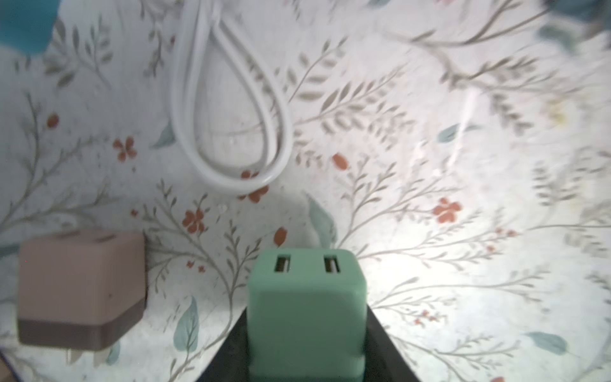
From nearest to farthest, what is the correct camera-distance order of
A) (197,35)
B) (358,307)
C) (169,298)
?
(358,307), (197,35), (169,298)

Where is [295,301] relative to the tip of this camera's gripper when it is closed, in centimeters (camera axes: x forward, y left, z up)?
(-2.6, 0.3, 1.8)

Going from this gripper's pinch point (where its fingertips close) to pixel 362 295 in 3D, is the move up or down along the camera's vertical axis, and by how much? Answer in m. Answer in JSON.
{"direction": "up", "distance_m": 0.020}

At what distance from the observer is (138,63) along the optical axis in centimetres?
10.8

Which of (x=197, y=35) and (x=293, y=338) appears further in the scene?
(x=197, y=35)

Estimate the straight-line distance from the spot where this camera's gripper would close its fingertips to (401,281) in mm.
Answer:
59

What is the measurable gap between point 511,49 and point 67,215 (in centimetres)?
24.5

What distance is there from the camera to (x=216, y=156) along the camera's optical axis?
113 mm

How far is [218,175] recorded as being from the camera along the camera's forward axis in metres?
0.11

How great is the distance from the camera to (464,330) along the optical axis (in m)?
0.12

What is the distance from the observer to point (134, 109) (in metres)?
0.11

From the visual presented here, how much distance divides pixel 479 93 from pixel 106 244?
0.19m

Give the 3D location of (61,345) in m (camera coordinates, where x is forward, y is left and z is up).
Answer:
(0.094, 0.107, -0.063)

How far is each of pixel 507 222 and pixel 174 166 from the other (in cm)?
18.0

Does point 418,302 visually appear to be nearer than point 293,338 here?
No

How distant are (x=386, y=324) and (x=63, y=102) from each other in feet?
0.67

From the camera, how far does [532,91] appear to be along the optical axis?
0.360 ft

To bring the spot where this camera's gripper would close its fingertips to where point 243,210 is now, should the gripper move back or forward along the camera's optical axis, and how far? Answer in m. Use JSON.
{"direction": "forward", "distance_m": 0.021}

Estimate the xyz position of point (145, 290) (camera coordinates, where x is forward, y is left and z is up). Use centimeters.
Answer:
(11.6, 8.7, -5.0)

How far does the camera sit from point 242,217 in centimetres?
11.5

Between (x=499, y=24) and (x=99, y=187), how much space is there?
0.22m

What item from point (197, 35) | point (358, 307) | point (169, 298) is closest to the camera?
point (358, 307)

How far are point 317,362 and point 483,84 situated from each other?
14.0 cm

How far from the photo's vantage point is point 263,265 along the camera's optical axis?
0.255 ft

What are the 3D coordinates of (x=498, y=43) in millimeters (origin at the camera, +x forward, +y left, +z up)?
(108, -97, 69)

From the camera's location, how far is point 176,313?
120mm

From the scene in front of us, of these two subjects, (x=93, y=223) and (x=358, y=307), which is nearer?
(x=358, y=307)
